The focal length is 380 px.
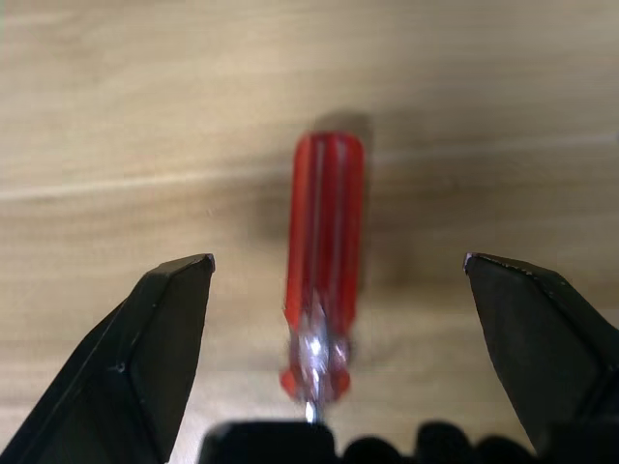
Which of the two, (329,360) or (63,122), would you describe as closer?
(329,360)

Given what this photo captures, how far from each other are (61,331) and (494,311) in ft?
0.497

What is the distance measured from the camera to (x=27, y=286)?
5.80 inches

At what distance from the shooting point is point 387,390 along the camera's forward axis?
0.438 ft

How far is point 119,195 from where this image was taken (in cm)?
14.7

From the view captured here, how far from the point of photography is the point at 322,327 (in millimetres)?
122

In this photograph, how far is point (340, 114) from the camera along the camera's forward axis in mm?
143

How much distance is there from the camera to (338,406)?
13.5 centimetres

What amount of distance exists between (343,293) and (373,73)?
8.3 centimetres

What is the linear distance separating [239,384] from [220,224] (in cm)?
5.9

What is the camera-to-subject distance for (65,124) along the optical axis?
0.492 feet

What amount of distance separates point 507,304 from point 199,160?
114mm

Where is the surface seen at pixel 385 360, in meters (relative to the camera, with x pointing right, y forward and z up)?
(0.027, 0.134, -0.044)

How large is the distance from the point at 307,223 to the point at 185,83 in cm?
7.7

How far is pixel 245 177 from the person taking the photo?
5.64 inches

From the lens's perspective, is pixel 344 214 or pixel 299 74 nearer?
pixel 344 214

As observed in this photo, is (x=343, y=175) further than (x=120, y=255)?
No

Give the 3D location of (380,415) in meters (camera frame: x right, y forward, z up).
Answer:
(0.025, 0.133, -0.063)

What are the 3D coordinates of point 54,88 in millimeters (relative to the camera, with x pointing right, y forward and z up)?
(-102, 151, 59)

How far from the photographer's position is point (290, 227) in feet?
0.430
